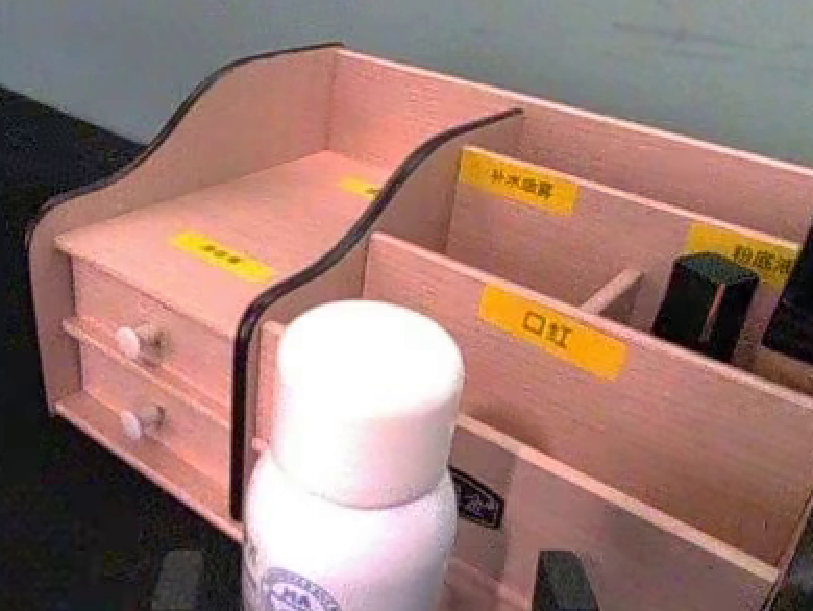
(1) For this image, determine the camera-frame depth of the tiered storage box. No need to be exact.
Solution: Maybe 347 millimetres.
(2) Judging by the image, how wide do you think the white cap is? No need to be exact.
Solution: Looks like 32 millimetres.
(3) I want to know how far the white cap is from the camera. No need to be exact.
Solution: It's about 140 millimetres away.
